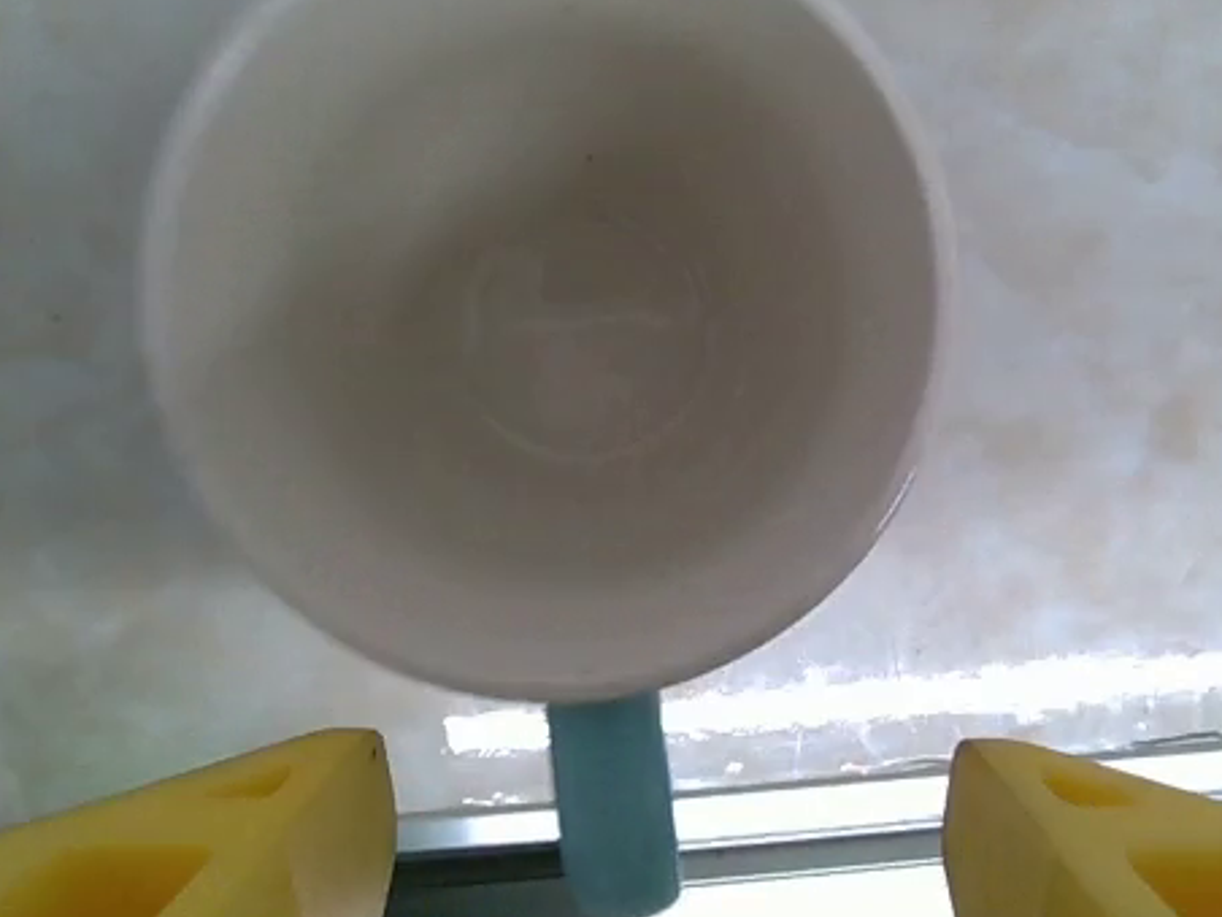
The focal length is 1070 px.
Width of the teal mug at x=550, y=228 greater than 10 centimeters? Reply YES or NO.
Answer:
NO.
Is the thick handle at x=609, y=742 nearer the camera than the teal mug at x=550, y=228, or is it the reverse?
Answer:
The thick handle.
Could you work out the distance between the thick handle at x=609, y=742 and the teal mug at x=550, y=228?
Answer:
About 4.4 inches.
